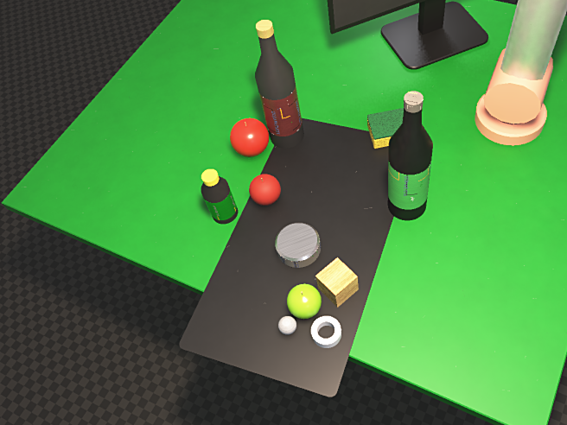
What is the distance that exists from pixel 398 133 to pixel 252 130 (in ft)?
1.18

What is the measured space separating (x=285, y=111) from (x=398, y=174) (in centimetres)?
28.8

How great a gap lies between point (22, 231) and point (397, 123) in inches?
62.67

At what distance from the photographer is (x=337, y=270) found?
1.04m

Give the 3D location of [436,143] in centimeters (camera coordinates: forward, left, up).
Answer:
(123.0, -32.4, 14.6)

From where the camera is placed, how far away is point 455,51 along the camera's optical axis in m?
1.36

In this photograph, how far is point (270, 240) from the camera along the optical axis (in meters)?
1.16

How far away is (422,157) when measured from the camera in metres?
0.98

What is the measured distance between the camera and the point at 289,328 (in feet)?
3.35

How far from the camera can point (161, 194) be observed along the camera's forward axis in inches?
49.55

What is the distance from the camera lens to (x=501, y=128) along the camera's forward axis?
1.18 metres

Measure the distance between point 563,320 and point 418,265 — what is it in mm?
264

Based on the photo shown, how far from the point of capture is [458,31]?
139.1cm

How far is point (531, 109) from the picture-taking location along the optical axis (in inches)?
43.57

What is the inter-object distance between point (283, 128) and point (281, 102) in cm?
7.6

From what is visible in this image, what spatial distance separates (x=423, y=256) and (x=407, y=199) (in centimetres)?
11.5

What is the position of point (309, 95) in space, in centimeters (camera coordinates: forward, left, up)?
(135.7, -6.1, 27.2)

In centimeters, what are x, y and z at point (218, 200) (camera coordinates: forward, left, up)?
(112.6, 12.4, 2.2)
